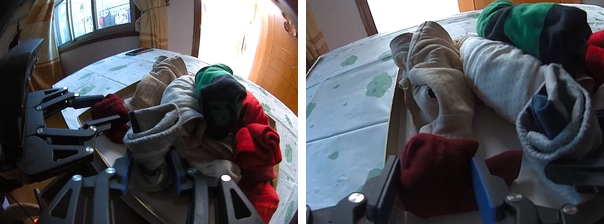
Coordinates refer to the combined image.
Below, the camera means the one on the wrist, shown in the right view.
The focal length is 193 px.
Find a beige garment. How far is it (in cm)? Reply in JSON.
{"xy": [437, 85], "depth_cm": 13.0}
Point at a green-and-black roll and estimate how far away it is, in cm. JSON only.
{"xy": [532, 28], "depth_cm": 11.3}
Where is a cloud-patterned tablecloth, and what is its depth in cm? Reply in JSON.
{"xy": [314, 133], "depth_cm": 19.4}
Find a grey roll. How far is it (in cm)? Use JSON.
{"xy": [560, 116], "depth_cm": 7.8}
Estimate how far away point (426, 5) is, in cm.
182.9
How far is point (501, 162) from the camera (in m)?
0.10
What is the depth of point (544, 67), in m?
0.11
